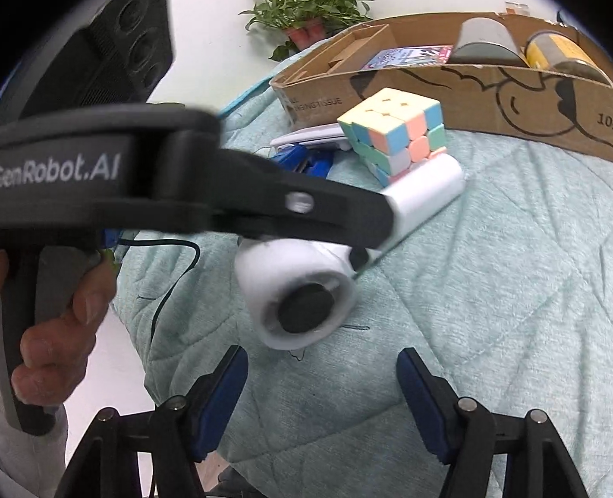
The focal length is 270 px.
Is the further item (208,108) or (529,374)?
(208,108)

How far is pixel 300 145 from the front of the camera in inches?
9.85

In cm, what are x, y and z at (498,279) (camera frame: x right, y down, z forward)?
(10.8, 1.5, 12.1)

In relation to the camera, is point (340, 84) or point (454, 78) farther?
point (340, 84)

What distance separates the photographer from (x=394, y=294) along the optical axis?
14.9 centimetres

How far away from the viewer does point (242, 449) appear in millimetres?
126

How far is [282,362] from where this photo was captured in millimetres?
155

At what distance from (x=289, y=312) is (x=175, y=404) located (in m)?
0.068

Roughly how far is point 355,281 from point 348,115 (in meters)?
0.126

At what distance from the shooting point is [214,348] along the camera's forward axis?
0.182m

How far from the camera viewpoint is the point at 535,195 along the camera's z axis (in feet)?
0.449

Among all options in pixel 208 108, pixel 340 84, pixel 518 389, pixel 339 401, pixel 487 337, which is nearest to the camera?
pixel 518 389

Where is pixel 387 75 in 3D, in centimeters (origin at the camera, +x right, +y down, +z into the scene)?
(7.0, -16.2, 19.9)

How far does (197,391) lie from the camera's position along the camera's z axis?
7.9 cm

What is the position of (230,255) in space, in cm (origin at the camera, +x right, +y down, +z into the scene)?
(-7.2, 0.5, 24.3)

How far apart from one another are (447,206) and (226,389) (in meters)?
0.173

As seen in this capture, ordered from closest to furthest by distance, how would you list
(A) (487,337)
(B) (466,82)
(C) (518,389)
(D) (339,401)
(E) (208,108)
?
1. (C) (518,389)
2. (A) (487,337)
3. (D) (339,401)
4. (B) (466,82)
5. (E) (208,108)

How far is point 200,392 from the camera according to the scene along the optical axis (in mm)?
78

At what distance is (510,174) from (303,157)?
0.189m

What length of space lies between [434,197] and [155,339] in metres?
0.254

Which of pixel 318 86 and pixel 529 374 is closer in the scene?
pixel 529 374

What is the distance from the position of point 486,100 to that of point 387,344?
213mm

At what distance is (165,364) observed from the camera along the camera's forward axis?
0.610ft
